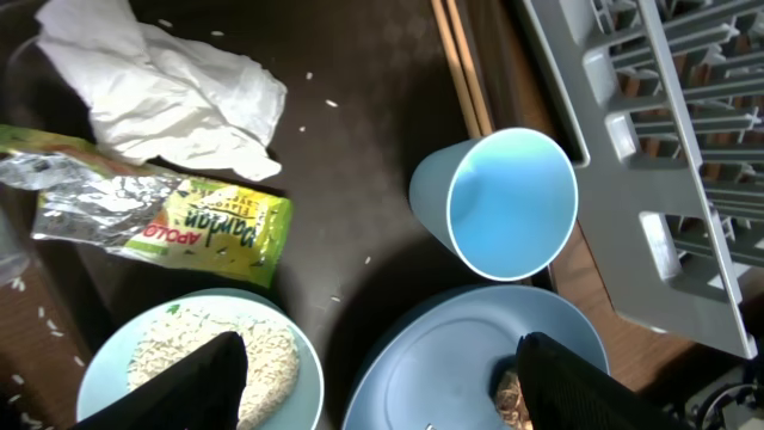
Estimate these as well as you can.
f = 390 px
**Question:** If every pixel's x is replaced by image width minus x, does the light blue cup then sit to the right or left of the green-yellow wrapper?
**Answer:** left

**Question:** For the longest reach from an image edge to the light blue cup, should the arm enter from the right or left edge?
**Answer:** left

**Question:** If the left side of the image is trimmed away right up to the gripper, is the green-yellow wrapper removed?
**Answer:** yes

